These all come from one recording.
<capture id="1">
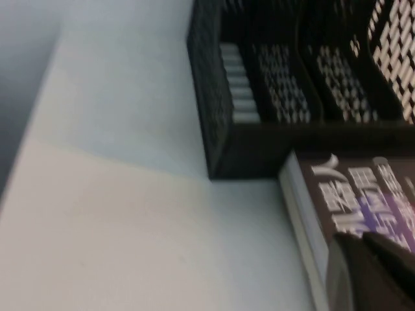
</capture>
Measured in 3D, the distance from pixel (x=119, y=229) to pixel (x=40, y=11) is 36 centimetres.
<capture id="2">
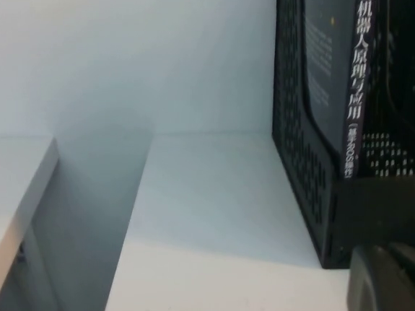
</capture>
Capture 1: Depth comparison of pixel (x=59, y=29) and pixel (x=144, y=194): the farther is pixel (x=59, y=29).
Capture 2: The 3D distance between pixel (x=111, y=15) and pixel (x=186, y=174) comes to 22 centimetres.
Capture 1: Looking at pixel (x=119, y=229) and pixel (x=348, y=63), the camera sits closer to pixel (x=119, y=229).
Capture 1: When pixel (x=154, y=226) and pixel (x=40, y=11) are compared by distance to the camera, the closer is pixel (x=154, y=226).
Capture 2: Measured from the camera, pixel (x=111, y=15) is 56 centimetres away.
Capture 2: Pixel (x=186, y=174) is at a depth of 54 centimetres.
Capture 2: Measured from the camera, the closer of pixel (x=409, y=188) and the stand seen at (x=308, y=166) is pixel (x=409, y=188).
